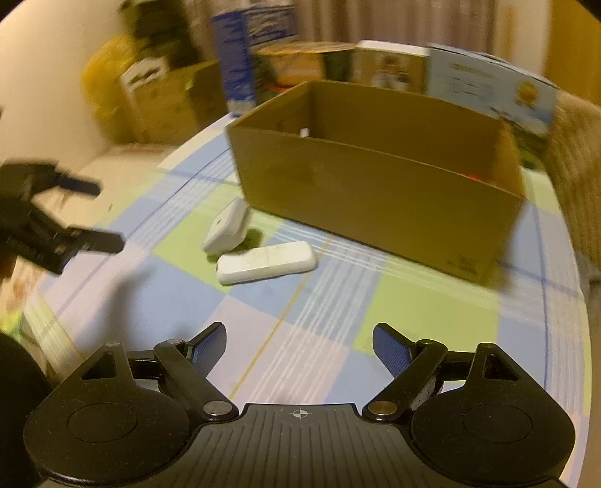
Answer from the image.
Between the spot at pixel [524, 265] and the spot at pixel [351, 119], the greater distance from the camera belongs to the spot at pixel [351, 119].
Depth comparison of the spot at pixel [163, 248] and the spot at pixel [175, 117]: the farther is the spot at pixel [175, 117].
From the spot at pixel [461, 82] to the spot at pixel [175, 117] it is 117.8 centimetres.
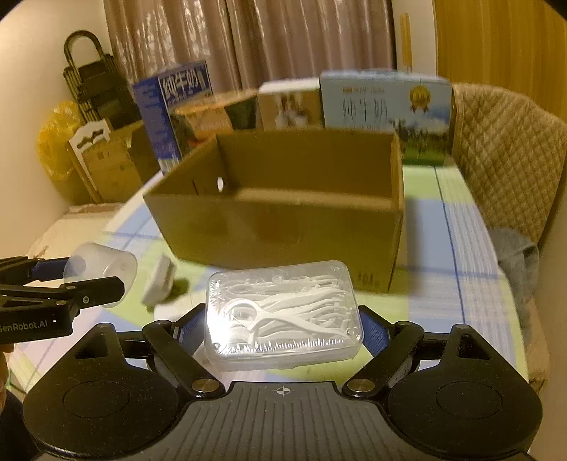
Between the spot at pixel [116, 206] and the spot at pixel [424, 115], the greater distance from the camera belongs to the spot at pixel [116, 206].
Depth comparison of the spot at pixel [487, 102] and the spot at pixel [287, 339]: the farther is the spot at pixel [487, 102].
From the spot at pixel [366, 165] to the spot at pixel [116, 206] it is 127.8 centimetres.
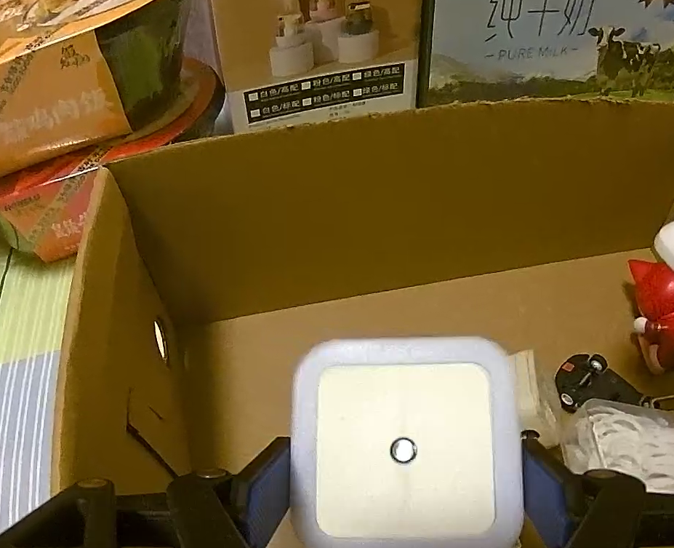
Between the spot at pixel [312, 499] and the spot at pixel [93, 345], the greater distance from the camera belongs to the spot at pixel [93, 345].
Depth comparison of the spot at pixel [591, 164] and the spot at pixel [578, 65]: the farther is the spot at pixel [578, 65].
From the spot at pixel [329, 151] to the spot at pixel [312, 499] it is 15.7 centimetres.
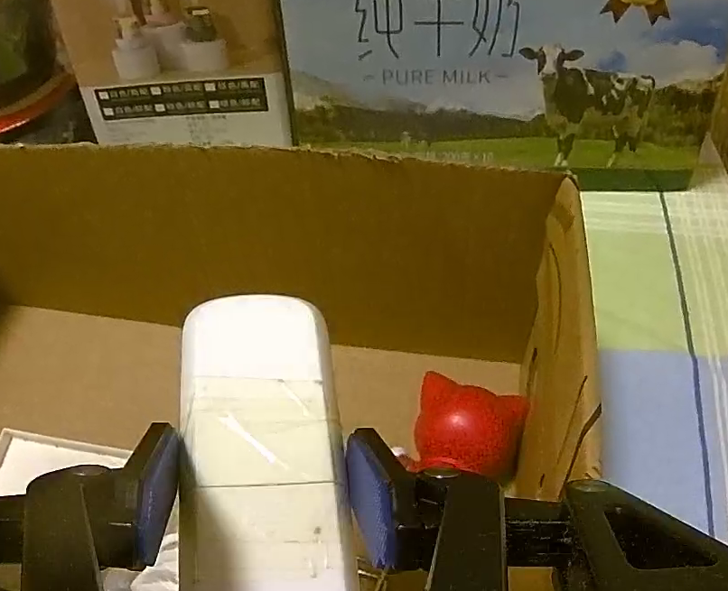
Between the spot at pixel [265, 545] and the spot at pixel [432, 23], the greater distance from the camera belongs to the spot at pixel [432, 23].
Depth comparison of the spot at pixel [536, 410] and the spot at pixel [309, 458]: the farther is the spot at pixel [536, 410].
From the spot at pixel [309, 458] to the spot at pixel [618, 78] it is 32.4 centimetres.
